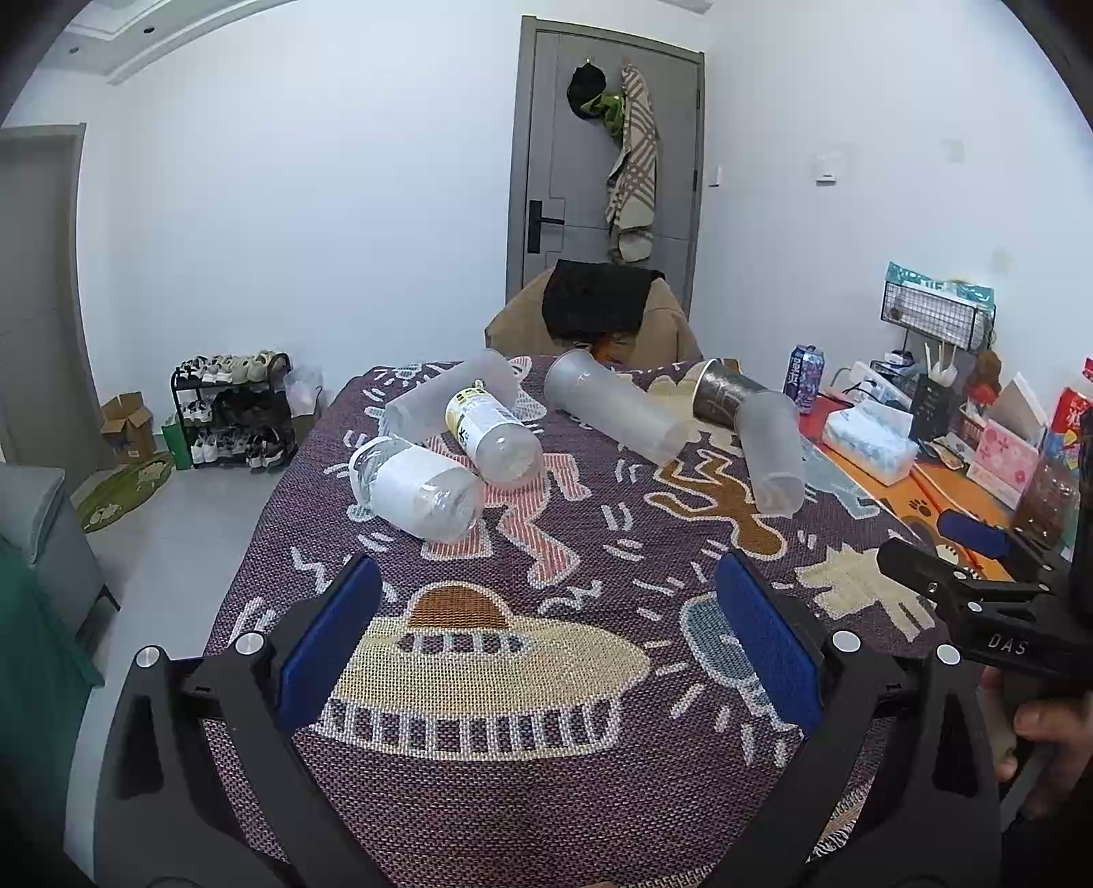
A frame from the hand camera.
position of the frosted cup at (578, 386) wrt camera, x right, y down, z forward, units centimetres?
(4.0, -6.4, 52.5)
